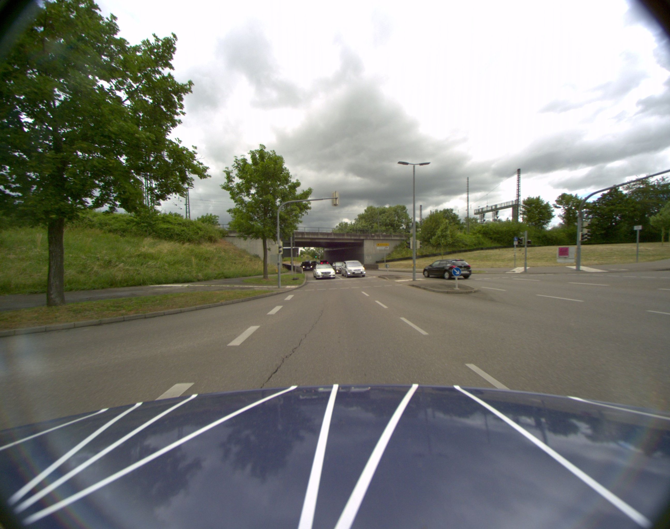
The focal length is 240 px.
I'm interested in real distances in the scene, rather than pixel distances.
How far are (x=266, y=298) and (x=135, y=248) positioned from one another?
17.4 m

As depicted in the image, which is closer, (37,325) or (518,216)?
(37,325)

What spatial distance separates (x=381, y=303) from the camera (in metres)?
9.81

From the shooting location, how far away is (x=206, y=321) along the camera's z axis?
748 centimetres

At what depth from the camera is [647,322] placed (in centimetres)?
561

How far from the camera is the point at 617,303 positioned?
7708 mm

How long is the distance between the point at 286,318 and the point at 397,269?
27350 millimetres

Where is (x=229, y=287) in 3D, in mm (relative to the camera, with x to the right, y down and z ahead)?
(-6959, 1345, 15269)

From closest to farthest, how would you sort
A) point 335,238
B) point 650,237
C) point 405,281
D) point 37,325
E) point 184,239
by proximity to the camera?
point 37,325 → point 405,281 → point 184,239 → point 335,238 → point 650,237

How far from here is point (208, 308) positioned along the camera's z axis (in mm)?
9187

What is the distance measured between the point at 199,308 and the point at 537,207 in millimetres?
62299

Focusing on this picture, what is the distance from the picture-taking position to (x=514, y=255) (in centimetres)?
3094

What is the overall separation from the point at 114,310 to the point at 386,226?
233 ft

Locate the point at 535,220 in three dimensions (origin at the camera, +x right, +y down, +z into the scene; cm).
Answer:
(3728, -874, 4404)

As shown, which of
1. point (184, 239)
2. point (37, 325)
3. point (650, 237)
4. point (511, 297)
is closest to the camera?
point (37, 325)

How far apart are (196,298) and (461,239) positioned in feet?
145

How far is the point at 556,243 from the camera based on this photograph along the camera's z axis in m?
46.7

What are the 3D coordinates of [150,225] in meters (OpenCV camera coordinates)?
(-19.27, -4.36, 24.38)

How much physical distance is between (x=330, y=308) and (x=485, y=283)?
37.0 feet

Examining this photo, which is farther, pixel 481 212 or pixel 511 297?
pixel 481 212

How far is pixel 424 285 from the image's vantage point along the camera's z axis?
15.5 meters

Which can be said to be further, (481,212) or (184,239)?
(481,212)

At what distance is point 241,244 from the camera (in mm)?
35403
